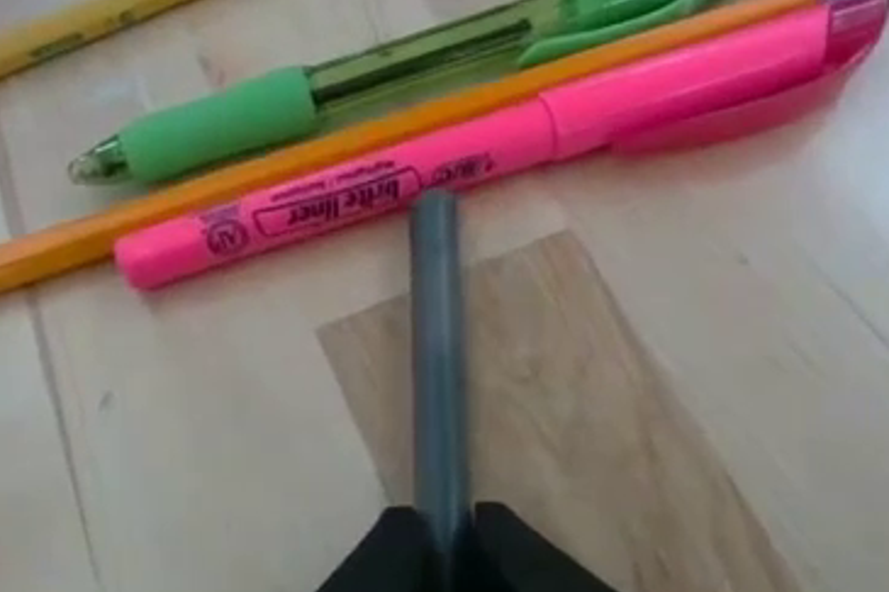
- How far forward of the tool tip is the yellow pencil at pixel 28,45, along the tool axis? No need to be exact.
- About 4 centimetres.
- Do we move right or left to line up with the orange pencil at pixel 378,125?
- Left.
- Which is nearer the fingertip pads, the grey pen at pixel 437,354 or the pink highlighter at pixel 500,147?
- The grey pen.
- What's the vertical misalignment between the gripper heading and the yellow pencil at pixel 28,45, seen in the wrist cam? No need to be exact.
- 7 centimetres up.
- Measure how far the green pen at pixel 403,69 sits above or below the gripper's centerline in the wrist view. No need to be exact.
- 6 centimetres up.
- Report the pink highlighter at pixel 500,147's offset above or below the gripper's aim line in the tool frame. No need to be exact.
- 5 centimetres up.
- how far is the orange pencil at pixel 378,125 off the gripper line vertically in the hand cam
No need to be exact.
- 6 centimetres up.
